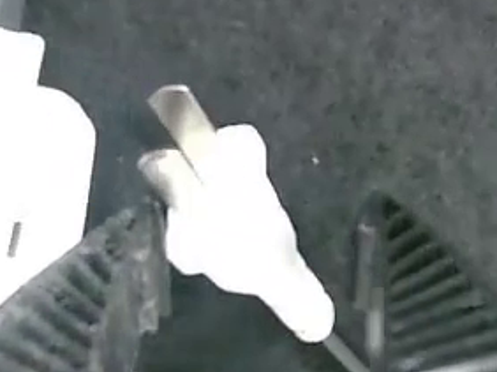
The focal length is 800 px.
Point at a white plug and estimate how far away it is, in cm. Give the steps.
Position in the image: (229, 233)
Opposite edges: (166, 247), (277, 199)
Size in pixels = √((277 − 166)² + (247 − 199)²) = 121 px
Real size ≈ 2.0 cm
Depth = focal length × real size / size in pixels = 800 × 2.0 / 121 = 13.2 cm
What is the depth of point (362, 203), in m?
0.137
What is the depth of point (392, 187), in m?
0.141
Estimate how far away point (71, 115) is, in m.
0.115
